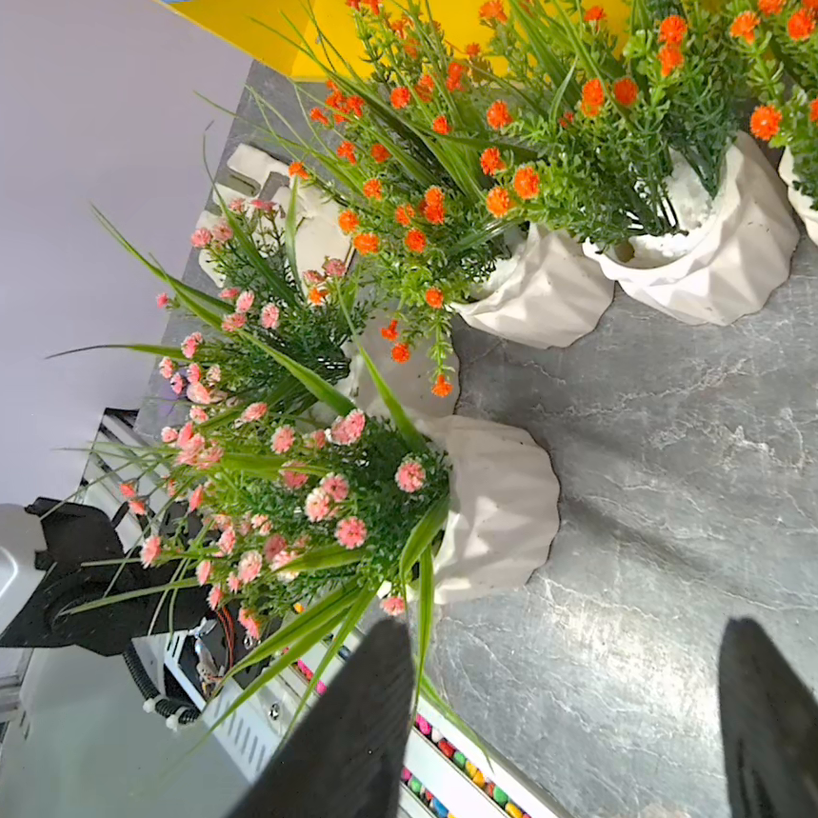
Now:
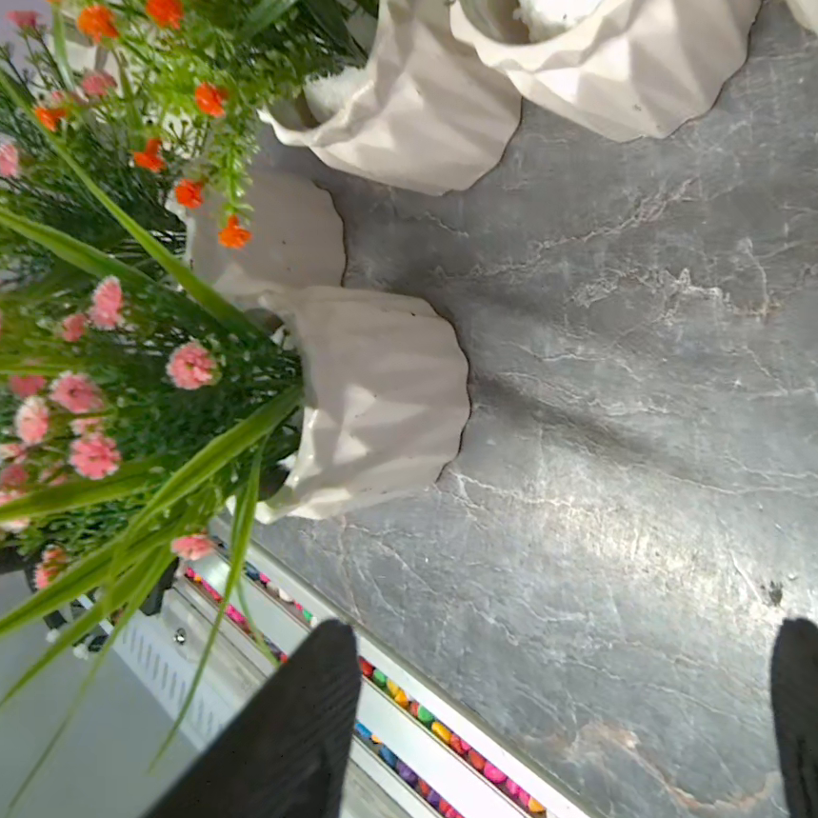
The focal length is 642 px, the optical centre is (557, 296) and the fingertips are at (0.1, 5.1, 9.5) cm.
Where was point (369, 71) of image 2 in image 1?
[518, 269]
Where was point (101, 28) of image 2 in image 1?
[368, 247]
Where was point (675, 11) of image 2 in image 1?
[741, 253]
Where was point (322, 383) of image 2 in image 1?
[463, 493]
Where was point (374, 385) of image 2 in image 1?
[497, 498]
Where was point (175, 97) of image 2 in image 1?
[406, 292]
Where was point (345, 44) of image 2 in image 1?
[505, 250]
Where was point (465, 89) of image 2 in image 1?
[579, 279]
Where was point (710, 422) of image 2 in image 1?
[758, 549]
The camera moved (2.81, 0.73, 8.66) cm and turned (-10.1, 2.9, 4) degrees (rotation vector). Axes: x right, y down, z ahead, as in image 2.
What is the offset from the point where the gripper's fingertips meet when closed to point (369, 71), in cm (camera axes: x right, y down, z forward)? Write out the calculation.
In image 1: (518, 269)
Lens distortion: small
Corrected for the turn = (518, 269) rotated by (10.1, -2.9, -4) degrees = (478, 157)
Disparity in x = 478 - 369 = 109 px
Pixels from centre = 478 - 557 = -79 px
Depth = (focal length * move right - pixels from centre * move ahead) / disparity = (642 * 2.81 - (-79) * 8.66) / 109 = (1804.02 - (-684.14)) / 109 = 2488.16 / 109 = 22.8 cm
Right of the camera ~ -6.7 cm
Down from the camera ~ -7.4 cm
From the fingertips = (right, down, depth) - fingertips = (-6.7, -7.4, 22.8) - (0.1, 5.1, 9.5) = (-6.8, -12.5, 13.3) cm
Would closing now pinch that exact spot? no
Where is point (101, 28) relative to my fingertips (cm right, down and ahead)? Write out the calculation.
In image 1: (368, 247)
Lens distortion: small
Corrected for the turn = (368, 247) rotated by (10.1, -2.9, -4) degrees = (319, 144)
Disparity in x = 319 - 101 = 218 px
Pixels from centre = 319 - 557 = -238 px
Depth = (focal length * move right - pixels from centre * move ahead) / disparity = (642 * 2.81 - (-238) * 8.66) / 218 = (1804.02 - (-2061.08)) / 218 = 3865.1 / 218 = 17.7 cm
Right of the camera ~ -12.6 cm
Down from the camera ~ -6.9 cm
From the fingertips = (right, down, depth) - fingertips = (-12.6, -6.9, 17.7) - (0.1, 5.1, 9.5) = (-12.7, -12.0, 8.2) cm
Would closing now pinch that exact spot? no
